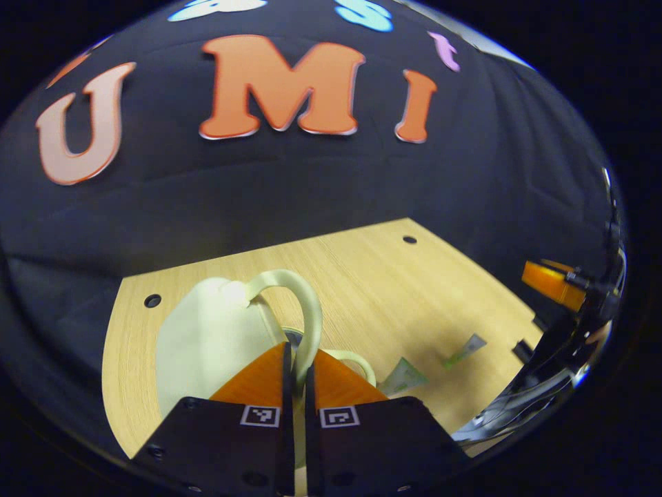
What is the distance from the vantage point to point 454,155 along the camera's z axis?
1.637ft

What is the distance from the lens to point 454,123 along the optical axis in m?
0.424

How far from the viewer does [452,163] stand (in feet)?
1.704

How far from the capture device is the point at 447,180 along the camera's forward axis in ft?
1.849

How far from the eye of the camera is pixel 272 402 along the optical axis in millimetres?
65

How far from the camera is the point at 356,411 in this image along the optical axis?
6.0 cm

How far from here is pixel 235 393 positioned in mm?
68

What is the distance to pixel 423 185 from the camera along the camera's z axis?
22.46 inches

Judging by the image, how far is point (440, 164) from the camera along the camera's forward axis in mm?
524
